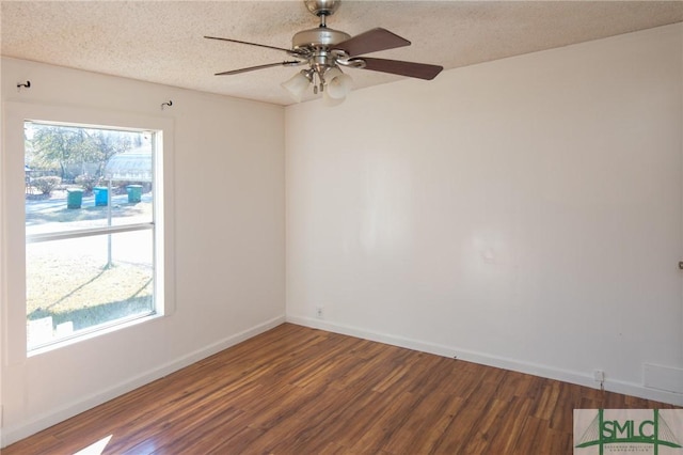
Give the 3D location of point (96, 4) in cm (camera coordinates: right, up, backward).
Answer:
(-114, 103, -208)

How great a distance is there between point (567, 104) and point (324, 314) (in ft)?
9.71

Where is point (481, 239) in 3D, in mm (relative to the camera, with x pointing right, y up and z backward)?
(1167, -102, -3717)

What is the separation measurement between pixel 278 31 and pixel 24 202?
1902 mm

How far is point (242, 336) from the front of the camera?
444 centimetres

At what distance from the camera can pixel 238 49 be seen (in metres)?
2.81

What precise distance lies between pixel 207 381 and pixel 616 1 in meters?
3.69

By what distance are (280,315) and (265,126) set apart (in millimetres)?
2044

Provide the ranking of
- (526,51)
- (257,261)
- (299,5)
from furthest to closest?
1. (257,261)
2. (526,51)
3. (299,5)

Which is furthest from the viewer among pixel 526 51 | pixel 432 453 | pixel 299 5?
pixel 526 51

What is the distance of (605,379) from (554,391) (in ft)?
1.23

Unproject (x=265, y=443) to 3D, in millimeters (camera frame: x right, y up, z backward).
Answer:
(-461, -1306, -2701)

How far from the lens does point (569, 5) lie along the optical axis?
2377 millimetres

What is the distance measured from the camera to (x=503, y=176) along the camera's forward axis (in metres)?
3.57

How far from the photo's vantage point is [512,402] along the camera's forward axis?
3131 millimetres

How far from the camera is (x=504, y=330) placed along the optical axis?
3666 millimetres

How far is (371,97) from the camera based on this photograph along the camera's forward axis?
419cm

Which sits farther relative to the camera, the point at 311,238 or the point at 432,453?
the point at 311,238

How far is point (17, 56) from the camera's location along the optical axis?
272 centimetres

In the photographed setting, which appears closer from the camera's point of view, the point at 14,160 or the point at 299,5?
the point at 299,5

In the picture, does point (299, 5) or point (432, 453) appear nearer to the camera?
point (299, 5)

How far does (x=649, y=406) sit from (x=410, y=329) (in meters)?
1.86

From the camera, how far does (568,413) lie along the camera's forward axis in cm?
295
